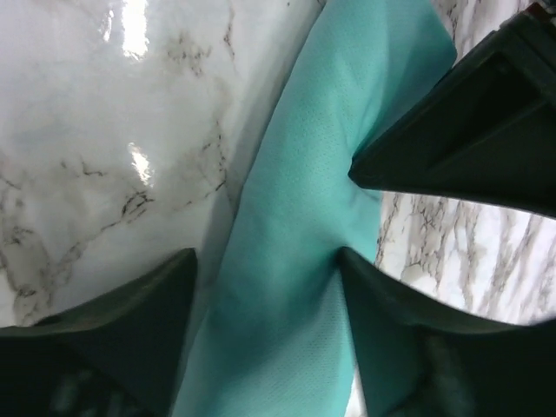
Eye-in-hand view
| the t-shirt at (296, 217) distance from viewpoint | 5.5 in |
| nearest to cam (pixel (69, 86)|pixel (257, 347)) | pixel (69, 86) |
| camera depth of pixel (407, 148) | 5.4 in |
| pixel (145, 376) distance from lens | 3.6 in |
